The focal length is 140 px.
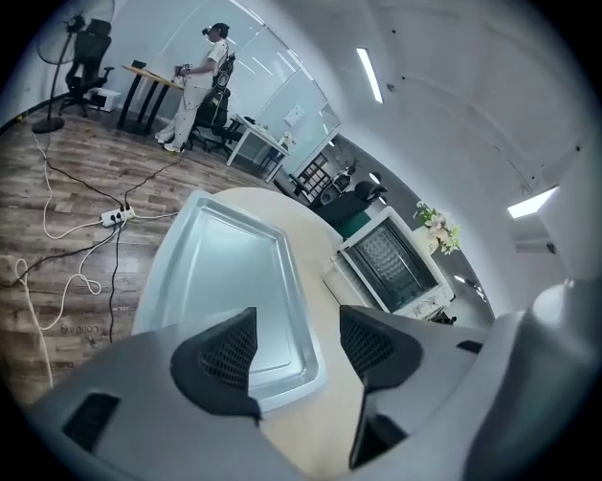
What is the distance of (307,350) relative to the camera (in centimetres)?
17.8

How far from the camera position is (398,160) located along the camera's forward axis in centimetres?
285.2

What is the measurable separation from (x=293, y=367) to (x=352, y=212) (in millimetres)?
871

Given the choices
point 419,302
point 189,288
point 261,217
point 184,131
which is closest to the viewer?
point 189,288

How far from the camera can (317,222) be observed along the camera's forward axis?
0.676 meters

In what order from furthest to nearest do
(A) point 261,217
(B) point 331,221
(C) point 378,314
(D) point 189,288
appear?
(B) point 331,221 → (A) point 261,217 → (D) point 189,288 → (C) point 378,314

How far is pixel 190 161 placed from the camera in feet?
4.797

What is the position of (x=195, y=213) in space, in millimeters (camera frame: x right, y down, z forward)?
(-170, -43, 202)

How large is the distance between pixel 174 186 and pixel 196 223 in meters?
1.413

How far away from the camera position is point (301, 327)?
202 mm

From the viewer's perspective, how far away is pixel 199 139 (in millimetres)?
1829

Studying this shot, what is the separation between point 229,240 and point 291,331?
0.573 feet

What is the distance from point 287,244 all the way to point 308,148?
4.493m

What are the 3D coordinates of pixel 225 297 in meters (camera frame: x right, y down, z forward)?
(-0.094, 0.072, 0.162)

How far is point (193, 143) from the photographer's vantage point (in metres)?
1.736

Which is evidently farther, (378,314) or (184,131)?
(184,131)

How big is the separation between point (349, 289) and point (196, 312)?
0.319m

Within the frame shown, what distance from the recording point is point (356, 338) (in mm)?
71

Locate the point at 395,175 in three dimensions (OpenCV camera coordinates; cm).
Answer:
(226.7, -155.3, 293.8)

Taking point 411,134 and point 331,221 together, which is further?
point 411,134

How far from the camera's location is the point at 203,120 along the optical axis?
5.261 ft

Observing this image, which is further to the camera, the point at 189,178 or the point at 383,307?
the point at 189,178

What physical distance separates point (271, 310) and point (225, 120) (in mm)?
3075
